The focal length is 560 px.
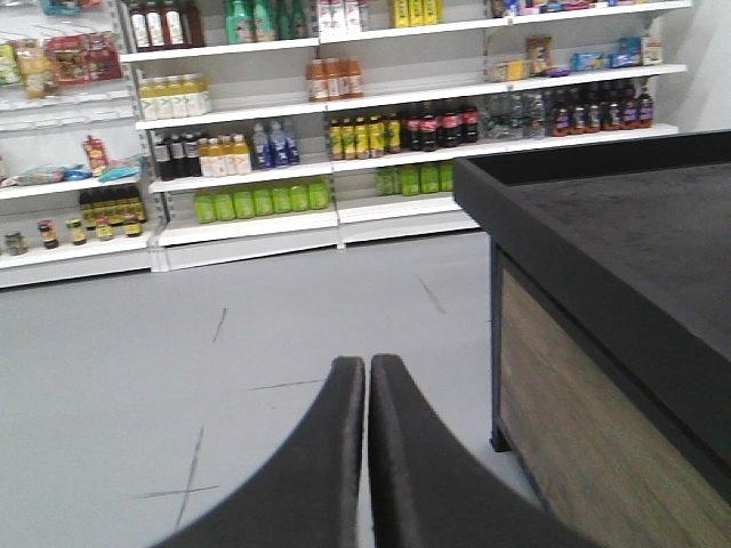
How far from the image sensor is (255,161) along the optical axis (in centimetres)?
284.3

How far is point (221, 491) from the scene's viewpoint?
1.395 metres

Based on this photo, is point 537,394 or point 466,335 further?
point 466,335

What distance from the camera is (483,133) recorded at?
9.971 ft

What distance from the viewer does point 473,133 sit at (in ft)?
9.600

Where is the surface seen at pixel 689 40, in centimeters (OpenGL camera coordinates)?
(165.0, 108.7, -285.8)

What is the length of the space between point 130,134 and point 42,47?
0.530 metres

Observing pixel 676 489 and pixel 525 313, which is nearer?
pixel 676 489

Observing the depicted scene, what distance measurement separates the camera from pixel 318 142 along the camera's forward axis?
3050mm

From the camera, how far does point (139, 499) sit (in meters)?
1.393

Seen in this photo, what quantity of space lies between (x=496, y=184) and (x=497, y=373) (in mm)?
529

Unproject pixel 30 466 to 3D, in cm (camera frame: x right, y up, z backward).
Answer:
(-88.7, -56.5, -154.0)

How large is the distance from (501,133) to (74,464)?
241.2cm

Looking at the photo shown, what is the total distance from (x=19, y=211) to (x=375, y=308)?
1.999 metres

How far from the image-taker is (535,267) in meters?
0.874

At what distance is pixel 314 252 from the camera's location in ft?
9.287

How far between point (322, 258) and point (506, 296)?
1626 millimetres

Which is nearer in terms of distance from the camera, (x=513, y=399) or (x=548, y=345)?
(x=548, y=345)

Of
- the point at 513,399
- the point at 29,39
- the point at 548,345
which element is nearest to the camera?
the point at 548,345

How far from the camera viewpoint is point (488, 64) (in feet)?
9.817

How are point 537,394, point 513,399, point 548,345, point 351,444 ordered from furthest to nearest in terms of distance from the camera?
point 513,399 > point 537,394 > point 548,345 > point 351,444

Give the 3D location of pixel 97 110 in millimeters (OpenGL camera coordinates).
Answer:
(-1314, 733, -2859)

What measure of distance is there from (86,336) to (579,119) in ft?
8.064
